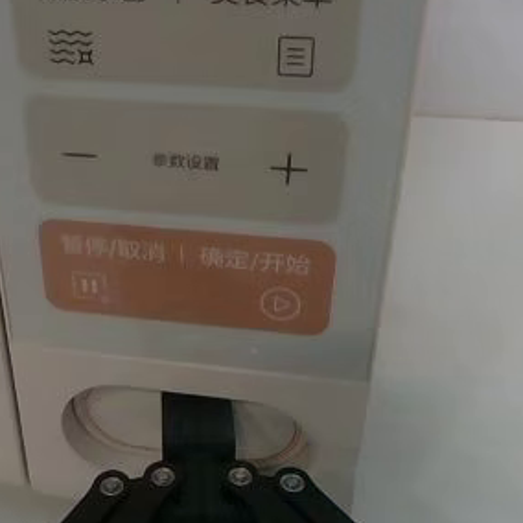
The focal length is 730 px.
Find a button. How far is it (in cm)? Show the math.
Location: (267, 164)
Edges: (29, 148), (343, 169)
Apparent span = sqrt((343 - 29)^2 + (169 - 148)^2) = 315 px
Actual span: about 5.8 cm
Depth = focal length * actual span / apparent span = 730 * 5.8 / 315 = 13.4 cm
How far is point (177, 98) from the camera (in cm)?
12.7
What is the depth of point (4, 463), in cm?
18.4
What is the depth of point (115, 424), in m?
0.173
